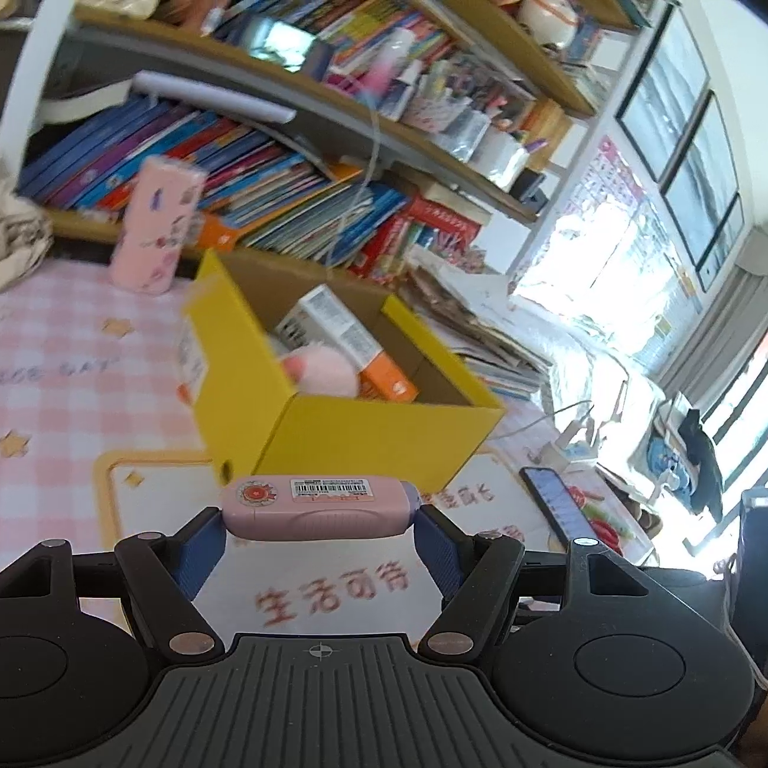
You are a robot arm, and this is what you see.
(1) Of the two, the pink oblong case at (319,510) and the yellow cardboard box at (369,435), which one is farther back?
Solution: The yellow cardboard box
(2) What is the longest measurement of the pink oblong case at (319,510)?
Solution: 6.6cm
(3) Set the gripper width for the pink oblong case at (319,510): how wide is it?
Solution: 2.3cm
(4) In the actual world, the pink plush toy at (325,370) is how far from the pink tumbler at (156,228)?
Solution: 28.9cm
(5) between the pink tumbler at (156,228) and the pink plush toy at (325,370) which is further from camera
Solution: The pink tumbler
